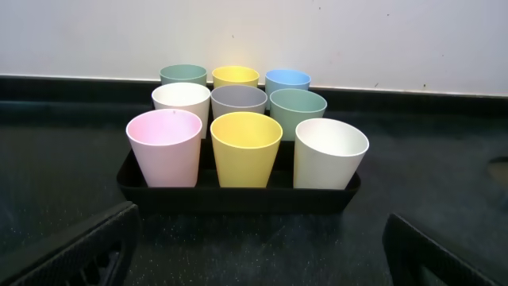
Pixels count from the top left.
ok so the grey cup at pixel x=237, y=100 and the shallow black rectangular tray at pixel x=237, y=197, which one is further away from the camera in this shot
the grey cup
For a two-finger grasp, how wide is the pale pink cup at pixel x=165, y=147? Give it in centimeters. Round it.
~7 cm
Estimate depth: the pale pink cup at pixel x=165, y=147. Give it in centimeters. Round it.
~24 cm
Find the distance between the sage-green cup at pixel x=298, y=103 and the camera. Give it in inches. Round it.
~14 in
